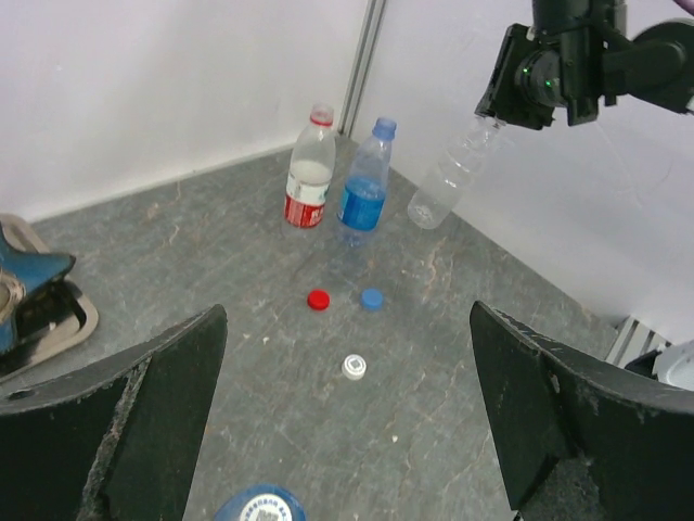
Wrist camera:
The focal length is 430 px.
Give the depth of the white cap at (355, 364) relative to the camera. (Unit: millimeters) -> 558 mm
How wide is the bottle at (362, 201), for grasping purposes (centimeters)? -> 6.0 cm
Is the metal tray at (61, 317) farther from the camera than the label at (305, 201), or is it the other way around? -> the label
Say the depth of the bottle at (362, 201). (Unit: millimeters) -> 650 mm
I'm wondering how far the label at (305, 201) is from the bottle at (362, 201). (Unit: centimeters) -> 8.9 cm
